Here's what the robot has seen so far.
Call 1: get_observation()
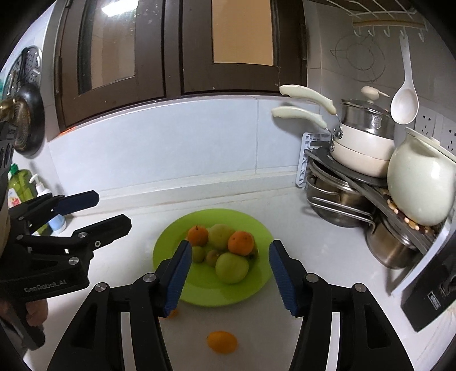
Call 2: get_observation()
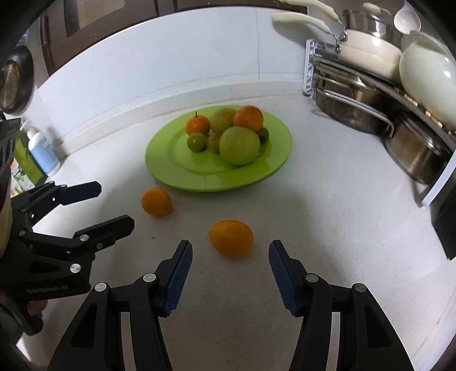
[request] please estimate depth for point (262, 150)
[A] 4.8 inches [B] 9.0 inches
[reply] B
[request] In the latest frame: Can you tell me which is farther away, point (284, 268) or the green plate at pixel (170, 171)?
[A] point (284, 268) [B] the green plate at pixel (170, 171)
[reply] B
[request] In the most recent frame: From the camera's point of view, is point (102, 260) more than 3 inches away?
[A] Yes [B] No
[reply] A
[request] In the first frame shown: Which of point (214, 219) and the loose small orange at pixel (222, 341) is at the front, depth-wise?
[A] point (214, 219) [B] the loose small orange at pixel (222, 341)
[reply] B
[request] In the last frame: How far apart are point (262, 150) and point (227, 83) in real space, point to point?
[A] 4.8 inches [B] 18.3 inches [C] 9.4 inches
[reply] C
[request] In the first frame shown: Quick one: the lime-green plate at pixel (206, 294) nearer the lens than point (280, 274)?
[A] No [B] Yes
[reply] A
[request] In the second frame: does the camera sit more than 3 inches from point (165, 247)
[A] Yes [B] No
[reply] A
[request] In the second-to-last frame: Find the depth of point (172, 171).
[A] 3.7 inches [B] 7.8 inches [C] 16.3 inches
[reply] C
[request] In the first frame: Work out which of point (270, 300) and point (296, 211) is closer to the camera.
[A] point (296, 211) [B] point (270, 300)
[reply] B
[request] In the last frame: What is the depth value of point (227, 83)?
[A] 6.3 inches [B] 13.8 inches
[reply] B
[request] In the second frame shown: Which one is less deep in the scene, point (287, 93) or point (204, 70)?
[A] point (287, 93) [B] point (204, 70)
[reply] B
